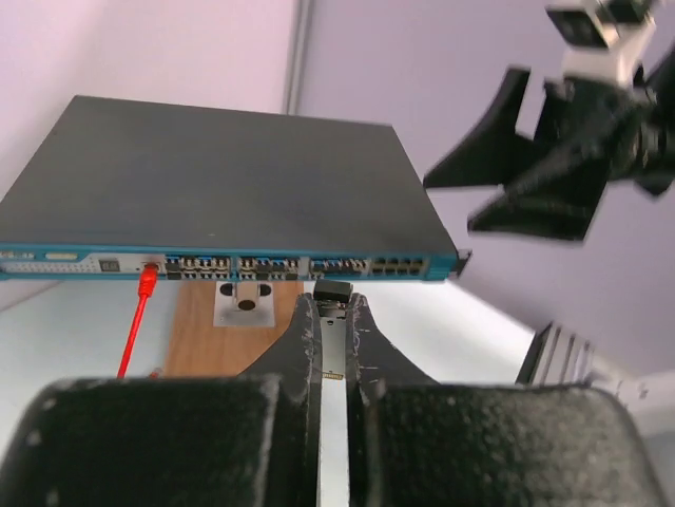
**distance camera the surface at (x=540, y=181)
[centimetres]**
27.3 centimeters.

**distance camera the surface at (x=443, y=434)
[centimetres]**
3.2 centimeters.

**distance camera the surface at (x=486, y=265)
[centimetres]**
88.7 centimeters.

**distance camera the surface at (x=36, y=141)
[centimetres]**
54.3 centimeters.

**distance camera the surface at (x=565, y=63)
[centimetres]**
30.2 centimeters.

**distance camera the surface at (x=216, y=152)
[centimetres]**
49.3 centimeters.

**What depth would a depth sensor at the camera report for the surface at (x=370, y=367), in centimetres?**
8.4 centimeters.

